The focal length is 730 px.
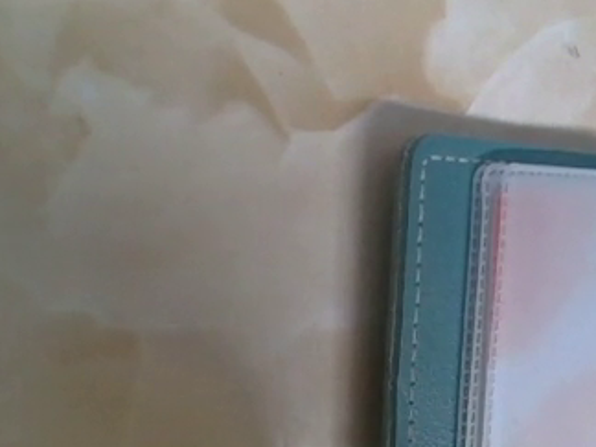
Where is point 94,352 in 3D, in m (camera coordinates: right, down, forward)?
(-0.024, 0.015, 0.087)

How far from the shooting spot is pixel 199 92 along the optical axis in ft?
0.307

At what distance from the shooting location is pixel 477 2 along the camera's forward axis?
0.119m

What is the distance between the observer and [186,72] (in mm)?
93

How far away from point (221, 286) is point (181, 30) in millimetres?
32

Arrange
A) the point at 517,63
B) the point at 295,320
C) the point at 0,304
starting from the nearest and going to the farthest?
the point at 0,304
the point at 295,320
the point at 517,63

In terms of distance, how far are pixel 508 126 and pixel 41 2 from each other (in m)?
0.077

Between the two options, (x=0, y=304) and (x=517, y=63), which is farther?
(x=517, y=63)

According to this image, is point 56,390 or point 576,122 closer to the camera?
point 56,390

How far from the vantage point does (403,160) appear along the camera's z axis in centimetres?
10.8

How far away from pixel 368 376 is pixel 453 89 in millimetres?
48

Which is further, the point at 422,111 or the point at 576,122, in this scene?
the point at 576,122

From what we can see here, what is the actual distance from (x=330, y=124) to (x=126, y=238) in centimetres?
3.3

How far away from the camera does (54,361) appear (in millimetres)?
85

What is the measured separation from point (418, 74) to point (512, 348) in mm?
46

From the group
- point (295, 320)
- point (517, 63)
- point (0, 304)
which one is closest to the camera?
point (0, 304)

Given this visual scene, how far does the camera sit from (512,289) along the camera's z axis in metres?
0.113

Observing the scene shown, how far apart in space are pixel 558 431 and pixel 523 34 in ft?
0.228

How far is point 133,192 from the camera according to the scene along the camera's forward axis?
89 millimetres

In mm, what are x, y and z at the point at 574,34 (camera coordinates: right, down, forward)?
(51, -35, 133)

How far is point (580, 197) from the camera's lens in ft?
0.397

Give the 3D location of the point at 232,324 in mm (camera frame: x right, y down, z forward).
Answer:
(-9, 14, 97)

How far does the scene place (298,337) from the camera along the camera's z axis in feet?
0.338
